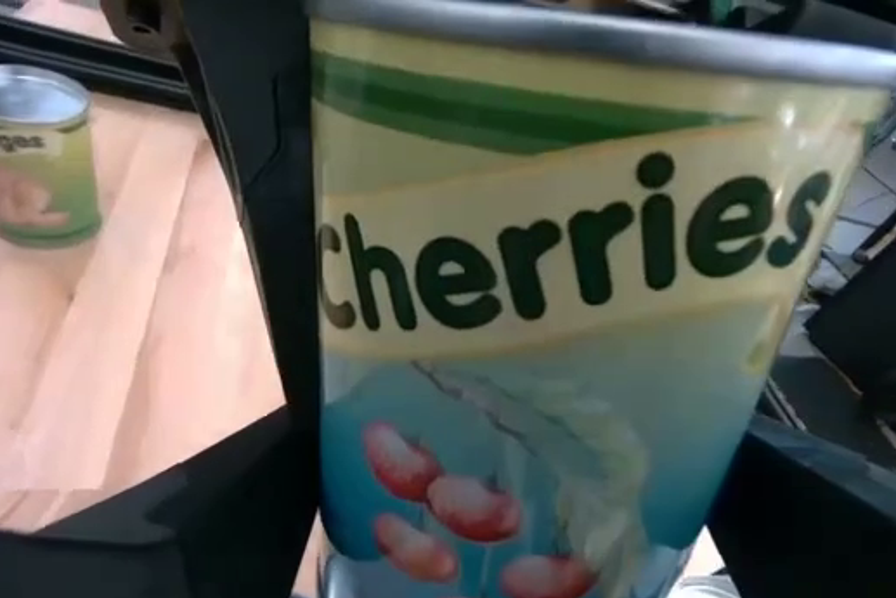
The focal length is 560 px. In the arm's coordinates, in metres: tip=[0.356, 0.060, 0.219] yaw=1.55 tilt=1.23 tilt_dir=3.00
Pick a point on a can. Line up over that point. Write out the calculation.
Can: at (23, 104)
Spot straight below the gripper: below the image
Offset right in the image ≈ -0.249 m
Offset up in the image ≈ 0.269 m
Image right, in the arm's axes = (cos(yaw), sin(yaw)) = (cos(1.55), sin(1.55)) = (0.021, 1.000)
Image up, in the arm's axes = (-sin(yaw), cos(yaw)) = (-1.000, 0.021)
Move = offset right × image right + offset up × image up = -0.249 × (0.021, 1.000) + 0.269 × (-1.000, 0.021) = (-0.274, -0.243) m
New position = tip + move = (0.356, 0.060) + (-0.274, -0.243) = (0.082, -0.183) m
Length of the move = √((-0.274)² + (-0.243)²) = 0.366 m
Lined up before moving (within 0.02 m)? 0.366 ≥ 0.02, so no
